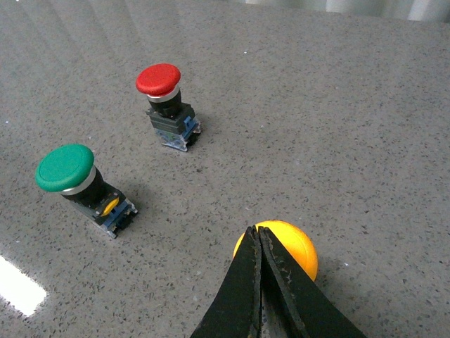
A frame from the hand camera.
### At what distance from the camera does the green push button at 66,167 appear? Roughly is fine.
185mm

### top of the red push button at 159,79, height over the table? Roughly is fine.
77mm

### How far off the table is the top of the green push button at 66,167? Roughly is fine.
77mm

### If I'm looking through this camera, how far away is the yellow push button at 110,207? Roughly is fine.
209mm

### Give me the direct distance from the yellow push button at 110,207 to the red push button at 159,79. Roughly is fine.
112mm

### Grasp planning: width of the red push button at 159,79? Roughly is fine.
37mm

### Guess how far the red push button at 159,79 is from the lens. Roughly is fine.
236mm

